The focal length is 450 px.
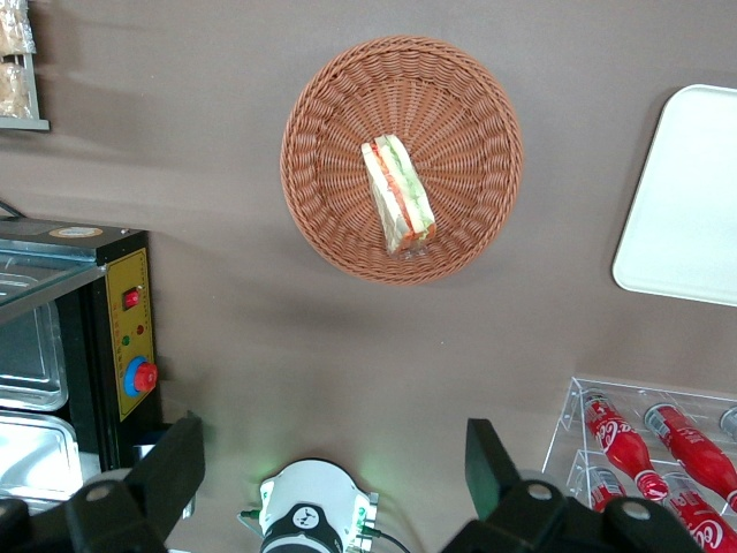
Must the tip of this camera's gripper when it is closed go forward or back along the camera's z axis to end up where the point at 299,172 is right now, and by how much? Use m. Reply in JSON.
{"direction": "forward", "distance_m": 0.402}

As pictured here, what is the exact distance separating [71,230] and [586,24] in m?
0.709

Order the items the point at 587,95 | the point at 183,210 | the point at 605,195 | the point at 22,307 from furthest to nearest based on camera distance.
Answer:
the point at 183,210
the point at 605,195
the point at 587,95
the point at 22,307

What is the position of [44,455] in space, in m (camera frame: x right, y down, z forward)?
(-0.465, 0.246, 0.631)

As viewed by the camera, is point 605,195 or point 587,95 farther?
point 605,195

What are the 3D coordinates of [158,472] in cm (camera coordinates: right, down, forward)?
(-5.6, 5.0, 11.7)

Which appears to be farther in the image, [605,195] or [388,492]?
[388,492]

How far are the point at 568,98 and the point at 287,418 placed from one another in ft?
2.032

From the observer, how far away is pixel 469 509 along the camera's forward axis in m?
0.767

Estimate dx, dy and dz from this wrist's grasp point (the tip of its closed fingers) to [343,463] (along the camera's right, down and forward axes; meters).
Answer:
(-0.035, 0.253, 0.589)

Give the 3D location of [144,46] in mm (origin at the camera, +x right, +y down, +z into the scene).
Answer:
(-290, -301, 566)

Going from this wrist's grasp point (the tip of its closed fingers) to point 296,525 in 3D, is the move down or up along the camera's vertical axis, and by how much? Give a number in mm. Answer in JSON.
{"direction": "down", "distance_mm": 289}

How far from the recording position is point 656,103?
0.548 meters

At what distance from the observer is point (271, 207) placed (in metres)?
0.622

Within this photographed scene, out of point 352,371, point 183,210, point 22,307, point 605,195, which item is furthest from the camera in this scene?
point 352,371

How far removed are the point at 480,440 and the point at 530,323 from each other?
55.9 cm

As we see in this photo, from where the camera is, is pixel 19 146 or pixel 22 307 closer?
pixel 22 307

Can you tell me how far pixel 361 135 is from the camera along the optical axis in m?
0.574

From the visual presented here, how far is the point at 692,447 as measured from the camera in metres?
0.597

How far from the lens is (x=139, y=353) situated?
645 mm

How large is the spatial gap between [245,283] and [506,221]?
0.382m

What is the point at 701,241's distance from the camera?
1.951ft

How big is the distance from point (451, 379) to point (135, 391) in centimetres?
46.3

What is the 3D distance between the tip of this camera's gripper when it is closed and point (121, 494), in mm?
75

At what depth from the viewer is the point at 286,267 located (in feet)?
2.128

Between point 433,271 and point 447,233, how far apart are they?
5.9 cm

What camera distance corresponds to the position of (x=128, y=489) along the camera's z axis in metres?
0.111
